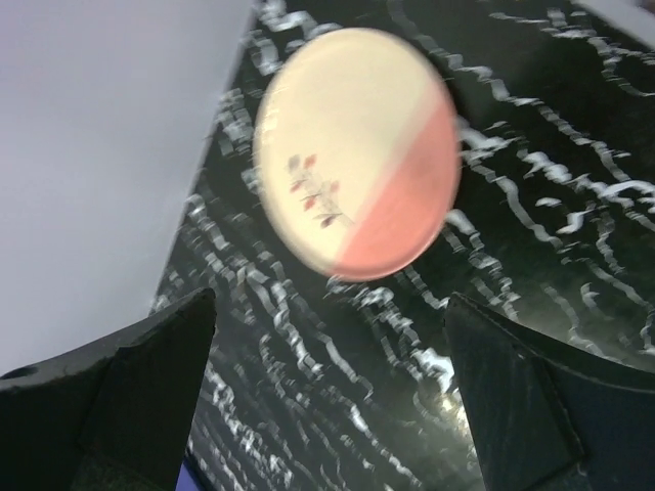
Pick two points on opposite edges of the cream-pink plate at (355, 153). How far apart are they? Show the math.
Real size: about 21.4 cm
Opposite edges: (345, 29), (367, 280)
Apparent size = sqrt((367 - 345)^2 + (280 - 29)^2) = 252 px
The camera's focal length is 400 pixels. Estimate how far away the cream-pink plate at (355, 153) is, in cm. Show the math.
Distance = focal length * real size / apparent size = 400 * 21.4 / 252 = 34.0 cm
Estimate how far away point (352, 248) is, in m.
0.37
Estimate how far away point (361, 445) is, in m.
0.43
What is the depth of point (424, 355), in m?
0.36
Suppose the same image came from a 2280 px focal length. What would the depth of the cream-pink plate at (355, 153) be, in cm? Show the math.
Distance = focal length * real size / apparent size = 2280 * 21.4 / 252 = 193.6 cm
